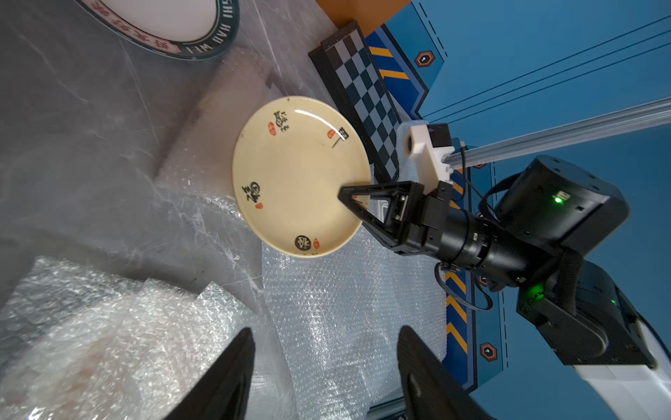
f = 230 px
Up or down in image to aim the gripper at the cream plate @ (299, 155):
Up.
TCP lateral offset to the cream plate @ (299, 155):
Left by 3.1 centimetres.
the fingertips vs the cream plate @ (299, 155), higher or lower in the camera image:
Lower.
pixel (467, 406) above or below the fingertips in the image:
Below.
